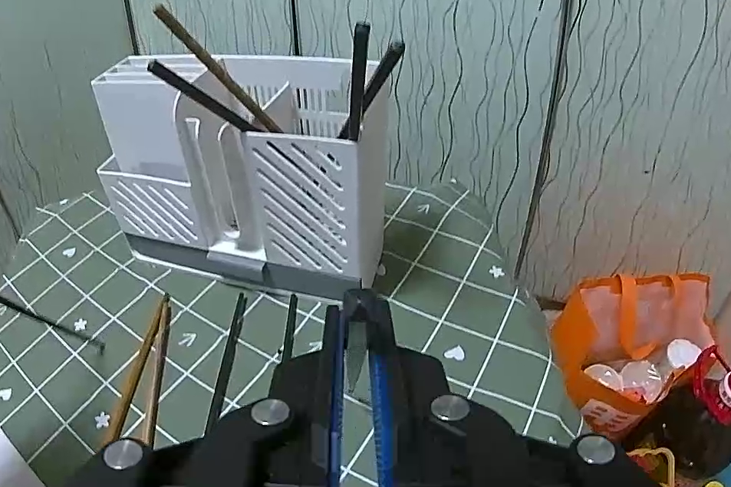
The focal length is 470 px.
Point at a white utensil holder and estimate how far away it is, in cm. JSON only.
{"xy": [294, 199], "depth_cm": 33.5}
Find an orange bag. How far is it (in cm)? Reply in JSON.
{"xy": [617, 317], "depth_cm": 59.9}
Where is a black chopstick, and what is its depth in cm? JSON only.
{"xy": [157, 68], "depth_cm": 25.0}
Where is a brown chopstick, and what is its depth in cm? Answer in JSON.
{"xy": [268, 123], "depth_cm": 32.6}
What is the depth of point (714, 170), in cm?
57.2
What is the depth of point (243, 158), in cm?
33.4
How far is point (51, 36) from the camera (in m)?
0.773
